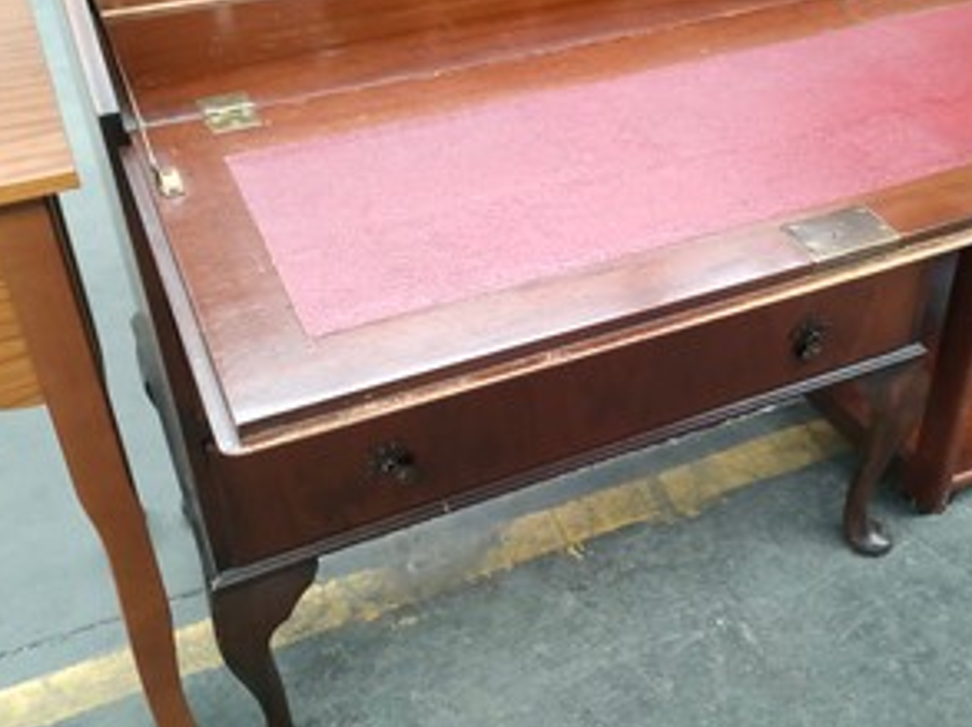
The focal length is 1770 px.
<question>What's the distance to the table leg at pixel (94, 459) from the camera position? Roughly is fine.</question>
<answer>Around 1.29 m</answer>
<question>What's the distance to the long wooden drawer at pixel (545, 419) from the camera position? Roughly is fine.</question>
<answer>Around 1.38 m</answer>
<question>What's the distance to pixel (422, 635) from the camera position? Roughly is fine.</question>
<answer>Around 1.71 m</answer>
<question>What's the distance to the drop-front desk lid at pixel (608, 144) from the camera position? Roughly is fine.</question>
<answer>Around 1.26 m</answer>
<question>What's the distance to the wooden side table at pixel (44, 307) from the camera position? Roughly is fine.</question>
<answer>Around 1.18 m</answer>
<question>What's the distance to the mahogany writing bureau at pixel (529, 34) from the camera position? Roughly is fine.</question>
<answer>Around 1.40 m</answer>
